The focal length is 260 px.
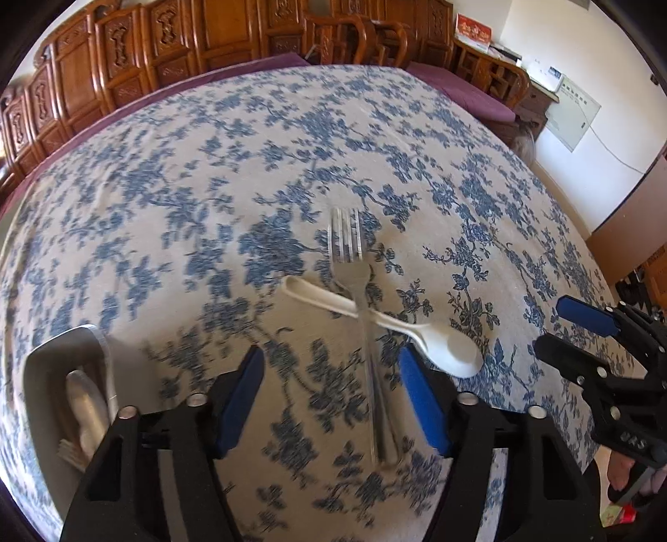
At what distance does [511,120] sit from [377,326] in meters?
1.153

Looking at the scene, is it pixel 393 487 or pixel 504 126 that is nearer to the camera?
pixel 393 487

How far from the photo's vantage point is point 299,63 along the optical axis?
0.674m

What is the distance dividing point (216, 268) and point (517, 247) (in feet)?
0.939

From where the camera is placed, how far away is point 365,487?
0.121m

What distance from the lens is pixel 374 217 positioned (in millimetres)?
213

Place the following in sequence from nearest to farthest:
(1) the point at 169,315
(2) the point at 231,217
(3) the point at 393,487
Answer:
(3) the point at 393,487 < (1) the point at 169,315 < (2) the point at 231,217

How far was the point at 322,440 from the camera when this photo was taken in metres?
0.134

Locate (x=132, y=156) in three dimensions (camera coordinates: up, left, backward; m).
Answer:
(0.179, 0.281, -0.243)

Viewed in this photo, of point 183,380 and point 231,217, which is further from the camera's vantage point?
point 231,217

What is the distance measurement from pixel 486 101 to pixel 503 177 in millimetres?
805

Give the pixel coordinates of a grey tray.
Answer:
(63, 350)

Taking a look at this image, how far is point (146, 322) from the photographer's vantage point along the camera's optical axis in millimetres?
154

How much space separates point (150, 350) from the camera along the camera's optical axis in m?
0.145

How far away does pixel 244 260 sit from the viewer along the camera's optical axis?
0.183 meters

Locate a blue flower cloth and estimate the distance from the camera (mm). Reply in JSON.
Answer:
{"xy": [250, 167], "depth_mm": 229}

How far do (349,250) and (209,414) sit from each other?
5.97 inches

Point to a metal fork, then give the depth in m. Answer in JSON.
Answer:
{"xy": [363, 317], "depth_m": 0.171}

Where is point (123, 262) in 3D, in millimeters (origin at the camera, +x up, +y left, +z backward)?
(19, 189, -173)

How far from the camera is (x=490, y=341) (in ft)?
0.559

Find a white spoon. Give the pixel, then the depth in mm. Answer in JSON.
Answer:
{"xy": [417, 334], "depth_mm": 154}
